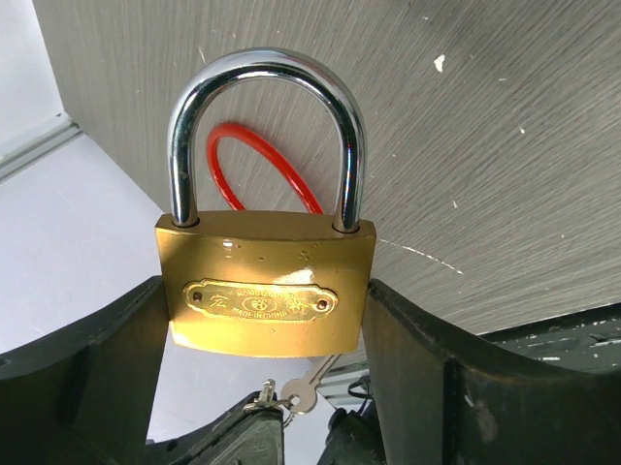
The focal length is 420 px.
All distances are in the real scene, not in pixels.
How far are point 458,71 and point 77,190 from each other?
0.80m

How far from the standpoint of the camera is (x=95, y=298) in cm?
75.6

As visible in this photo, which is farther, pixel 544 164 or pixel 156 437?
pixel 156 437

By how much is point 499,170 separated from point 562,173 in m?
0.04

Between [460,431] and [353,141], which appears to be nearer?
[460,431]

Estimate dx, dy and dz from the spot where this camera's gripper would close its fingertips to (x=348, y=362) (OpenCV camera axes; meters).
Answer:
(0.075, 0.184, 0.513)

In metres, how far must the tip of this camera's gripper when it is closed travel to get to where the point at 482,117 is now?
0.19

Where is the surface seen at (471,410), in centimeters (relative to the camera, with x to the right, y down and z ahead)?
(2.6, 2.9, 7.1)

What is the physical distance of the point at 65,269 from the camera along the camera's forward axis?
75.7 cm

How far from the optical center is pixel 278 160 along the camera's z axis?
40.7cm

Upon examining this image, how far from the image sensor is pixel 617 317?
11.74 inches

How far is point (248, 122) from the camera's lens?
1.380 feet

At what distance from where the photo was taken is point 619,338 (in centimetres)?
30.7

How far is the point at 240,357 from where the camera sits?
0.81 metres

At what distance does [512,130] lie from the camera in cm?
26.0

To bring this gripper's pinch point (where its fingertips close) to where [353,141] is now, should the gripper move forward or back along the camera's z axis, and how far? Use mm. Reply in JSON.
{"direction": "back", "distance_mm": 31}

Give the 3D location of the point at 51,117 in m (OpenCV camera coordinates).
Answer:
(-0.523, -0.233, 0.803)

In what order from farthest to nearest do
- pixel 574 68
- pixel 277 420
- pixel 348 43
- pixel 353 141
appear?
1. pixel 348 43
2. pixel 574 68
3. pixel 277 420
4. pixel 353 141

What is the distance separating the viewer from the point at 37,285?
729 mm

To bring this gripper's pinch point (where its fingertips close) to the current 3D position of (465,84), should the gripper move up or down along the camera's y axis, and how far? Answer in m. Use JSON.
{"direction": "up", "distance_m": 0.109}

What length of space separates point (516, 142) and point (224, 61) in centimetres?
21.6

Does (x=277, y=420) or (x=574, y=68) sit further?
(x=574, y=68)

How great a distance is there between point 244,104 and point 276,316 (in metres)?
0.32

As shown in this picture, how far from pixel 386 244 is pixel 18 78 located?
0.68m

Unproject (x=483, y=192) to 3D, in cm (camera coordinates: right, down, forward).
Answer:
(11.8, -2.8, 30.1)

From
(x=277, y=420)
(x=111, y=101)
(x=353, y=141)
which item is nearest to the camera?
(x=353, y=141)

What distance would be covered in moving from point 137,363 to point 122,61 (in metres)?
0.51
